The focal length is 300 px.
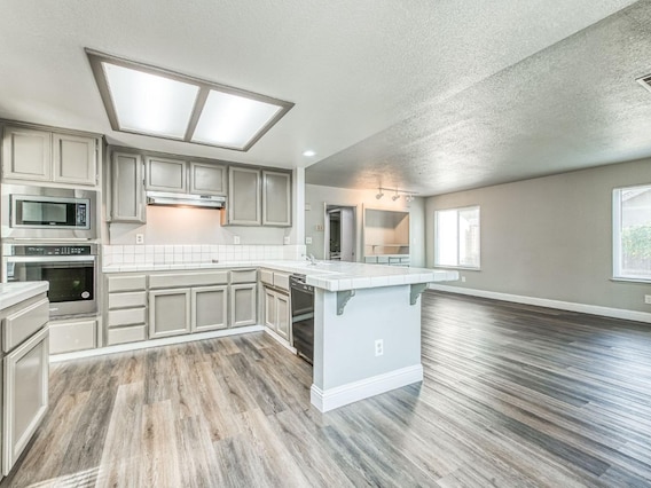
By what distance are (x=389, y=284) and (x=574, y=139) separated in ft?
11.1

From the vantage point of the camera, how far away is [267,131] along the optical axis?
112 inches

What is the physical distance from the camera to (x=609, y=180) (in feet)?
16.0

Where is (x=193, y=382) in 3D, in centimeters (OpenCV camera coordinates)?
(-110, 114, 239)

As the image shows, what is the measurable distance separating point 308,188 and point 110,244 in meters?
3.86

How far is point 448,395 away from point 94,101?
139 inches

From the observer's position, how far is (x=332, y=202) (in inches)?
257

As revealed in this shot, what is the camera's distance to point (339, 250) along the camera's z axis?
22.5 feet

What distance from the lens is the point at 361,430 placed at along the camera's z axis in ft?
6.00

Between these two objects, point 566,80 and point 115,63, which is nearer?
point 115,63

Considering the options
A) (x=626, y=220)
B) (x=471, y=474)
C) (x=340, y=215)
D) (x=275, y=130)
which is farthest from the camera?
(x=340, y=215)

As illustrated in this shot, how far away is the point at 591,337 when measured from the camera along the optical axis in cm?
379

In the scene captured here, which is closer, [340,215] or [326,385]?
[326,385]

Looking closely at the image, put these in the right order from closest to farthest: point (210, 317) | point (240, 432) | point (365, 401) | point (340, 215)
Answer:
point (240, 432) → point (365, 401) → point (210, 317) → point (340, 215)

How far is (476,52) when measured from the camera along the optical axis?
5.86ft

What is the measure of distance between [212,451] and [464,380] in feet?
6.63

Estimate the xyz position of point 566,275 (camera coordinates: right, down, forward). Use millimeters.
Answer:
(4161, 546, 5359)

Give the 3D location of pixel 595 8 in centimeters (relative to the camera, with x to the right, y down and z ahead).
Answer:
(127, -112, 147)

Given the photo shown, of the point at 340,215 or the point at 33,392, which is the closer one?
the point at 33,392

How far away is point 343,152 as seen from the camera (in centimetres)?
415

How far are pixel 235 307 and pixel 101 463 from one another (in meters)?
2.17

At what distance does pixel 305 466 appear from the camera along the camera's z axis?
1.51 meters

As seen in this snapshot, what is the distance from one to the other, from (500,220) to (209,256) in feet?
19.0
